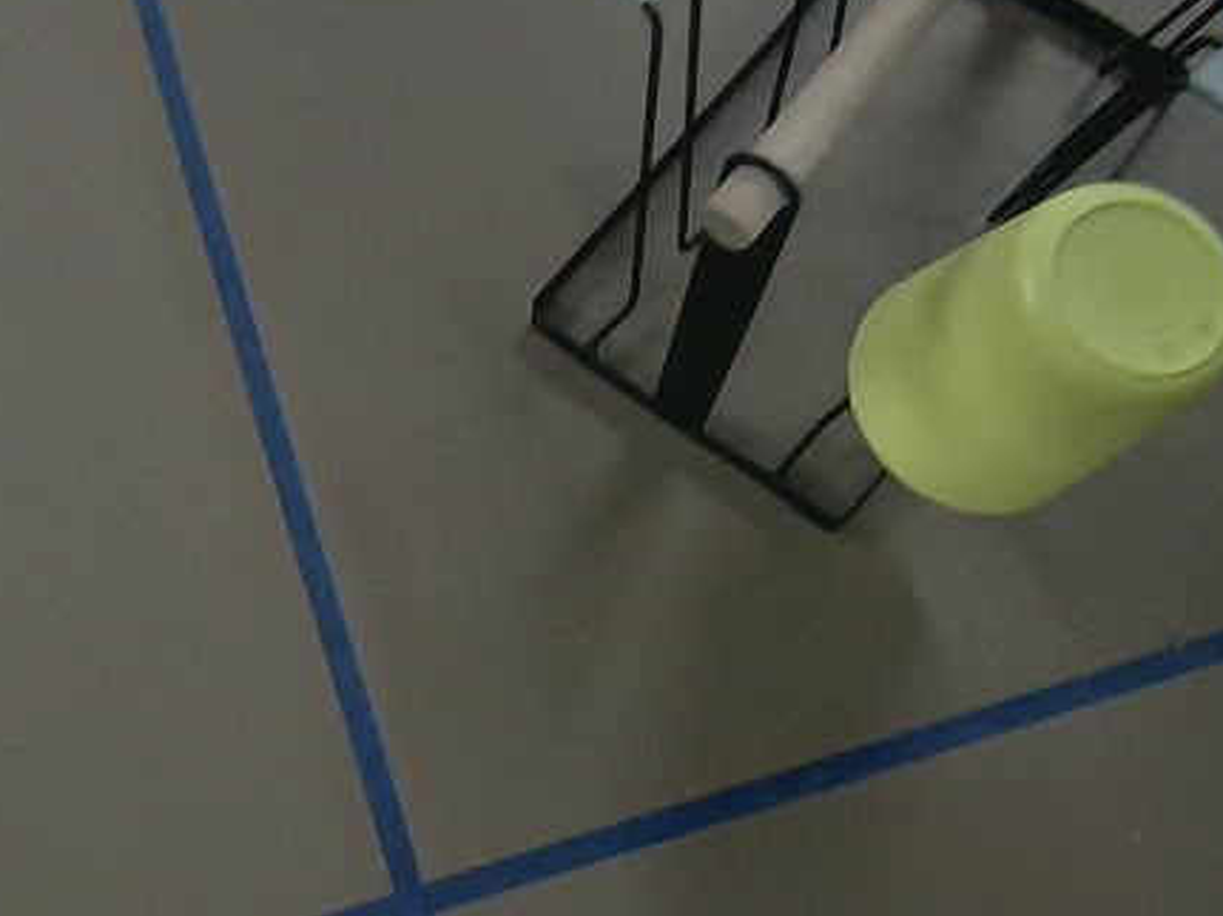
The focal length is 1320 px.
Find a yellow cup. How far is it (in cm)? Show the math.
Position in the image: (1039, 348)
Opposite edges: (984, 236), (1113, 457)
Apparent size = sqrt((1113 - 984)^2 + (457 - 236)^2) = 256 px
Actual size: about 6.4 cm
Depth = focal length * actual size / apparent size = 1320 * 6.4 / 256 = 33.0 cm
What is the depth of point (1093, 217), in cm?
31.2
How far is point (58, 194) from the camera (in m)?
0.506
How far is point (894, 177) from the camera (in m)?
0.492
